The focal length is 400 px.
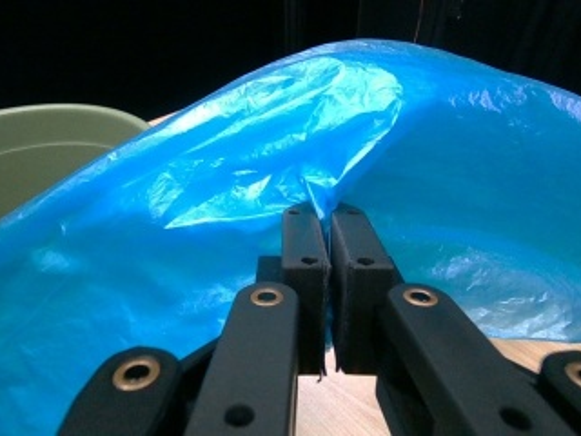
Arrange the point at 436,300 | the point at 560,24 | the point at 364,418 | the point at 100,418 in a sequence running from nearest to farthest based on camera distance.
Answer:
the point at 100,418
the point at 436,300
the point at 364,418
the point at 560,24

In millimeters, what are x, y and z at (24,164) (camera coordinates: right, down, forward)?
(-245, -49, 355)

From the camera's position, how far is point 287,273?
79mm

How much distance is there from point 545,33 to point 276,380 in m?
2.203

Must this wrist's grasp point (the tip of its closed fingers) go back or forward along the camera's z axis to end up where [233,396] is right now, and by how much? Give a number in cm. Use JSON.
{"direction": "back", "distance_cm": 6.3}

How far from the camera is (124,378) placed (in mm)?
55

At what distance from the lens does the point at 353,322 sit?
80 mm

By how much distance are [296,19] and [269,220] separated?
5.295ft

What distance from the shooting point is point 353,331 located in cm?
8.1

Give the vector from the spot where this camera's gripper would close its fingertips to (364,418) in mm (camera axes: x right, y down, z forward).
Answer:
(54, 157, 208)

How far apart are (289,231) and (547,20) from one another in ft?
7.072

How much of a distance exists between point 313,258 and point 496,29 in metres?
2.225

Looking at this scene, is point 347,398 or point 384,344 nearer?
point 384,344

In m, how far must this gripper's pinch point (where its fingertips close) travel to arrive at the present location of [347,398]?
0.268

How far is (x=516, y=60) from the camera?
1894mm

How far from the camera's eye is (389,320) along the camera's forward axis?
2.78 inches

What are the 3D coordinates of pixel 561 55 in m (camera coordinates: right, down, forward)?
(1.193, -0.715, 1.750)

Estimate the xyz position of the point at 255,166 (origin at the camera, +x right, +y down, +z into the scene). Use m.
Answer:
(-0.012, -0.017, 0.132)

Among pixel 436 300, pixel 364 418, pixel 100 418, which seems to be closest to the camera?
pixel 100 418

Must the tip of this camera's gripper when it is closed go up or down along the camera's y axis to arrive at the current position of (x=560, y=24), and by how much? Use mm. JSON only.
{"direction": "up", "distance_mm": 835}

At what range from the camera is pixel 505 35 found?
186.8 centimetres

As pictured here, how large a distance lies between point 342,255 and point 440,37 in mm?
1718

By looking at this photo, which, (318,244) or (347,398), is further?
(347,398)

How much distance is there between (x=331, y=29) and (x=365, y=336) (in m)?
1.727

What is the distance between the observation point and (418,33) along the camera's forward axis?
1508 mm

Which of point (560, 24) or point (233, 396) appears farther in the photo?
point (560, 24)

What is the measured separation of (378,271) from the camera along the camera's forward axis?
7.7cm
